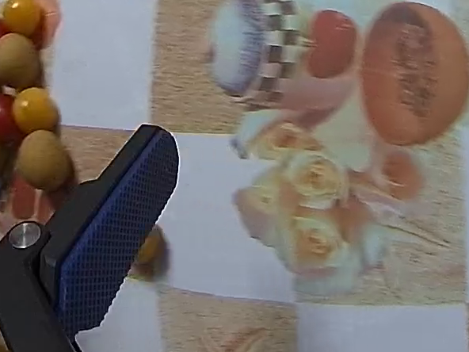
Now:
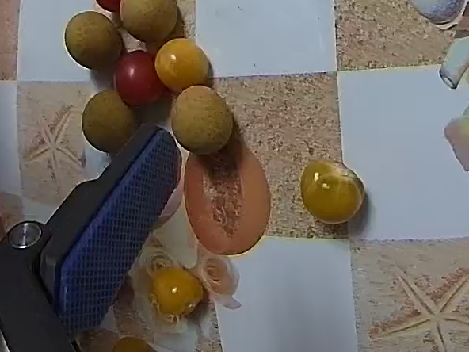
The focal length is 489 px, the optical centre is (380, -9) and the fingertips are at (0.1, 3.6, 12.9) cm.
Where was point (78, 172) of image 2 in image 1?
out of view
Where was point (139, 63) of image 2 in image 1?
[3, 105]
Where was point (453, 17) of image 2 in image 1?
[247, 90]
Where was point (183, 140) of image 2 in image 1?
[25, 176]
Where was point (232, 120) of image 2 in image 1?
[69, 163]
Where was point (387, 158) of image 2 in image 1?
[186, 214]
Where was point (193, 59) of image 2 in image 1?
[41, 107]
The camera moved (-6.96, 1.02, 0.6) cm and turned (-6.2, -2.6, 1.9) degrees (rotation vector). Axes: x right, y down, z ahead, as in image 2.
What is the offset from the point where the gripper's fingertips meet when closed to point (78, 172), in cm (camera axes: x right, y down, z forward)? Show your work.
Match in image 1: out of view, so can't triangulate
Depth by eye ≈ 19.6 cm
Right of the camera ≈ -15.0 cm
Down from the camera ≈ 9.0 cm
From the fingertips = (right, down, depth) - fingertips = (-15.0, 9.0, 19.6) - (0.1, 3.6, 12.9) = (-15.1, 5.4, 6.7) cm
Between the fingers? no
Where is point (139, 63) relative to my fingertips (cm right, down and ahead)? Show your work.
Match in image 1: (3, 105)
Lens distortion: too large to triangulate
Depth by eye ≈ 18.3 cm
Right of the camera ≈ -10.0 cm
Down from the camera ≈ 3.0 cm
From the fingertips = (right, down, depth) - fingertips = (-10.0, 3.0, 18.3) - (0.1, 3.6, 12.9) = (-10.1, -0.6, 5.4) cm
Between the fingers? no
